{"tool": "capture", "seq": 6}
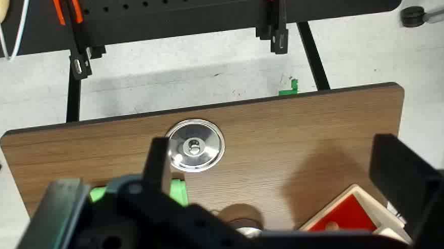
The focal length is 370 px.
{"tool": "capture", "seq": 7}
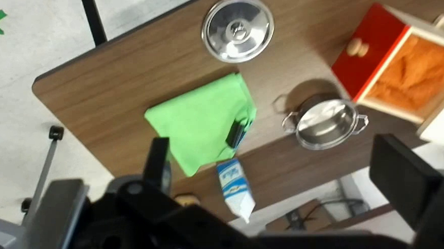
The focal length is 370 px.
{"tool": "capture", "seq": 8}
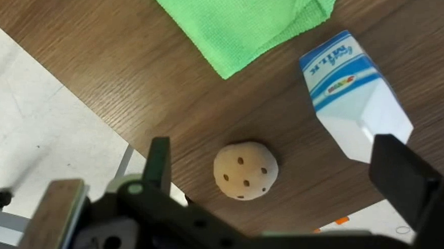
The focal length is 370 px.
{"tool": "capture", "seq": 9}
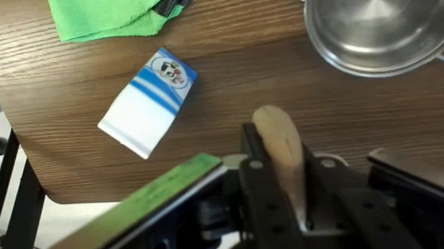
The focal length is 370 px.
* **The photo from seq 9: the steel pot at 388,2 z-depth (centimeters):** 25.5
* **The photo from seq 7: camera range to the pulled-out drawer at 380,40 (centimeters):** 46.2
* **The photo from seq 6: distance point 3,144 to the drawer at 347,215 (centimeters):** 56.7
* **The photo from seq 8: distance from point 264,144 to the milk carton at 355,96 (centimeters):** 13.2
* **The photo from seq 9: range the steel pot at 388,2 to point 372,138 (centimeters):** 11.4
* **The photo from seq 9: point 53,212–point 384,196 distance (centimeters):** 165.5
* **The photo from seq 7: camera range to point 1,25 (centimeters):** 109.6
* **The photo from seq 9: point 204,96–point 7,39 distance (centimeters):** 19.1
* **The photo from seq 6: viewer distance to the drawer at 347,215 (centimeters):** 64.9
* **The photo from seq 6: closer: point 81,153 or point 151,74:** point 81,153
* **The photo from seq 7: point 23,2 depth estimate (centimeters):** 106.0
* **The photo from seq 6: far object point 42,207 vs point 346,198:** point 346,198
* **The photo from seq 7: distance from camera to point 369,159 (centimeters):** 68.9
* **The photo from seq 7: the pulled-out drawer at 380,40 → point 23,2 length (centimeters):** 101.1
